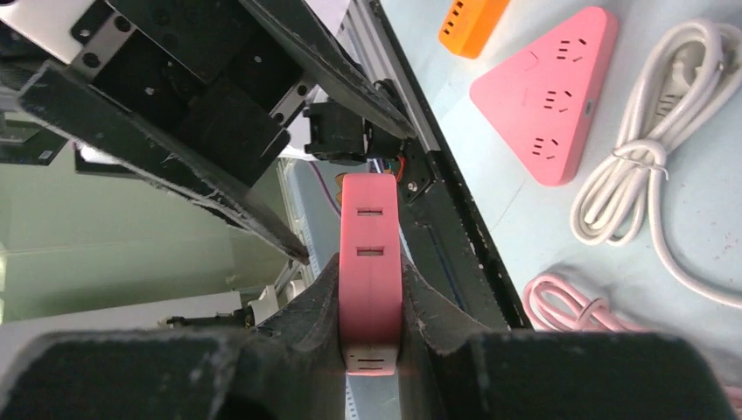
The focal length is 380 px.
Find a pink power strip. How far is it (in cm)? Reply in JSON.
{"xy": [369, 293], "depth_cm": 9.7}
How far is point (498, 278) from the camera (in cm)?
44.9
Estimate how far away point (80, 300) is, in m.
1.852
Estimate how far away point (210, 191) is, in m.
0.153
